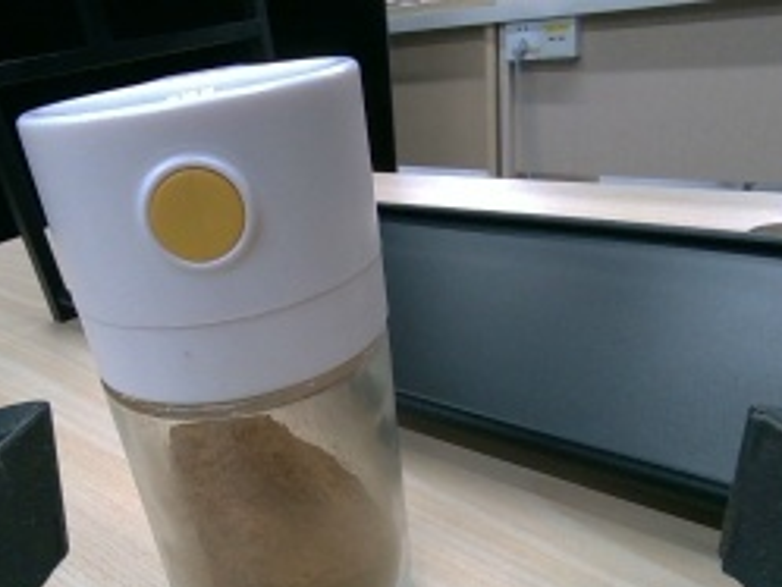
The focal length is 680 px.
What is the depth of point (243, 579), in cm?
13.6
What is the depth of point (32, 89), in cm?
34.3
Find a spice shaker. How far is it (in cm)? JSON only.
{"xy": [202, 171], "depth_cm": 9.6}
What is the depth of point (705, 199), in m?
0.438
